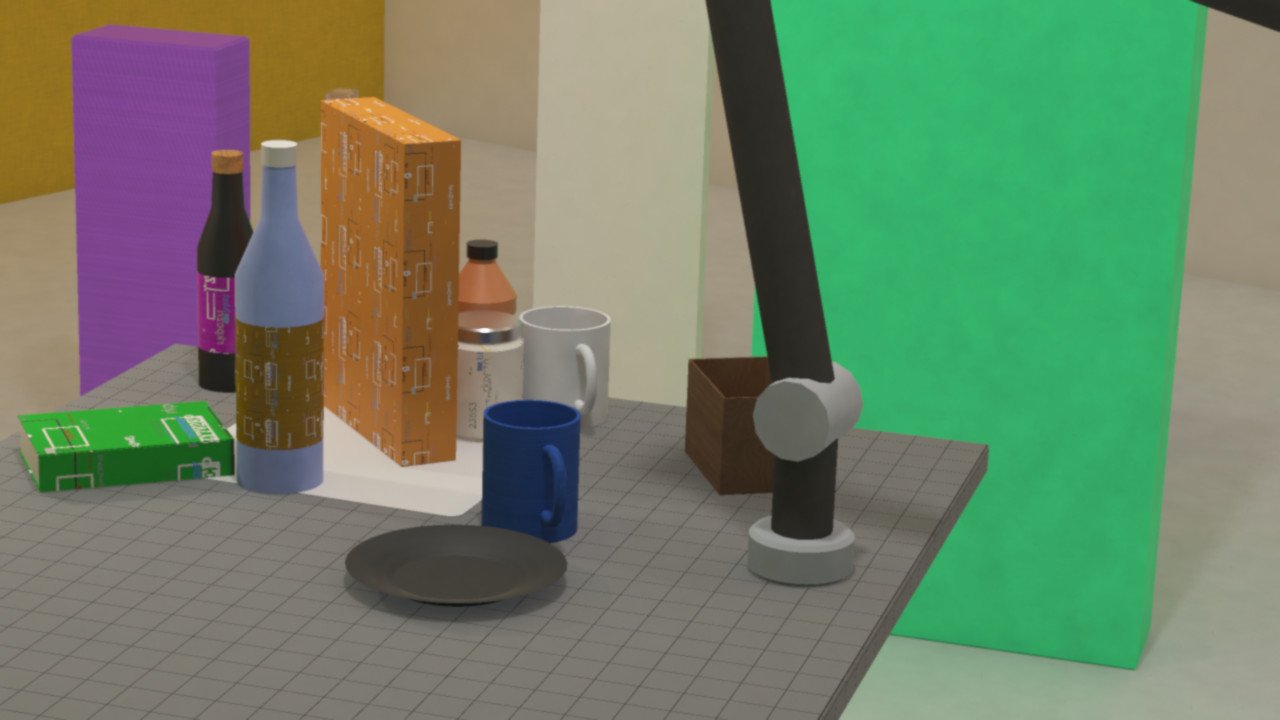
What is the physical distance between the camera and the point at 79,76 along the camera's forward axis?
3838 mm

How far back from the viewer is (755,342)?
3.634m

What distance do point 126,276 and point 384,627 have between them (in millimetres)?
1942

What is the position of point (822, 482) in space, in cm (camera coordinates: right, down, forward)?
(14.6, 9.8, 217.1)

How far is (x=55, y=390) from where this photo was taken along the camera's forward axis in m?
4.632

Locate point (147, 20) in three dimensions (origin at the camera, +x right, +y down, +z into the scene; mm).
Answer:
(-1125, -776, 6184)

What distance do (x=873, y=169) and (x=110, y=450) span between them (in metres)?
1.444

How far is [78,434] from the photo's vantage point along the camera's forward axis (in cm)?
237.6

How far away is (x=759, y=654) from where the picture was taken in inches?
80.23

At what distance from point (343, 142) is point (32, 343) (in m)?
2.570

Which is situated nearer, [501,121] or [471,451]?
[471,451]

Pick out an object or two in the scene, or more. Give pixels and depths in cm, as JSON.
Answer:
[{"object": "box", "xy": [391, 277], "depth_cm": 240.1}, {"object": "bottle", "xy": [219, 272], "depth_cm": 259.4}]

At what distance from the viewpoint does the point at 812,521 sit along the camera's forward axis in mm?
2177

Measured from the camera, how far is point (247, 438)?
92.14 inches

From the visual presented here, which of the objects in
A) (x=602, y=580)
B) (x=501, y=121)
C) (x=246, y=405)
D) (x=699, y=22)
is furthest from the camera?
(x=501, y=121)

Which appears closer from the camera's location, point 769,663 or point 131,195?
point 769,663

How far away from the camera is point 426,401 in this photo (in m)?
2.419

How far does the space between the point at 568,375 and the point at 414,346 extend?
192mm
